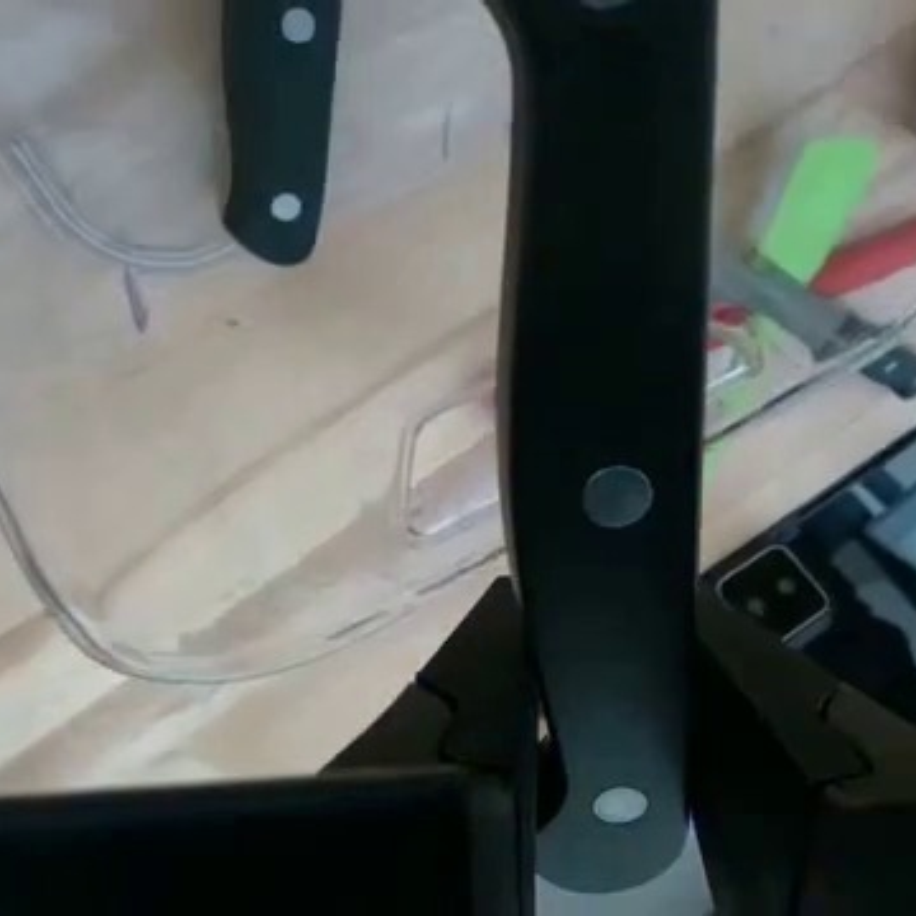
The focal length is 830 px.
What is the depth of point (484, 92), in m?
0.191
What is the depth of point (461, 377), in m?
0.249
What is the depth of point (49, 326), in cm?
18.0
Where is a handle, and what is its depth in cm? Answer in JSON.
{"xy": [278, 54], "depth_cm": 14.9}
